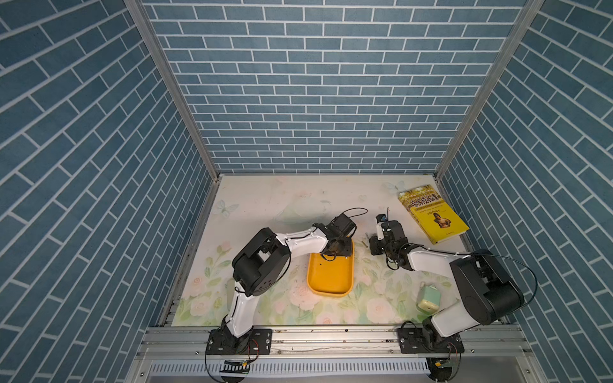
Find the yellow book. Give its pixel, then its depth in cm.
(440, 223), 101.1 cm
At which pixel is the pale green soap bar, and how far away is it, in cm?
(430, 302), 76.5 cm
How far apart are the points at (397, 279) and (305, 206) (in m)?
0.50
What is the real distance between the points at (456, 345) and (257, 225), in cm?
84.0
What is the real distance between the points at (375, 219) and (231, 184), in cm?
73.4
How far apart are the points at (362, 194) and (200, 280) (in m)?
0.78
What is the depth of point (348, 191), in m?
1.17
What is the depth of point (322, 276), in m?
0.89
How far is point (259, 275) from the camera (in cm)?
50.6
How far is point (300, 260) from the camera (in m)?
0.97
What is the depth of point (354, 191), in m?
1.17
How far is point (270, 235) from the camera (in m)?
0.54
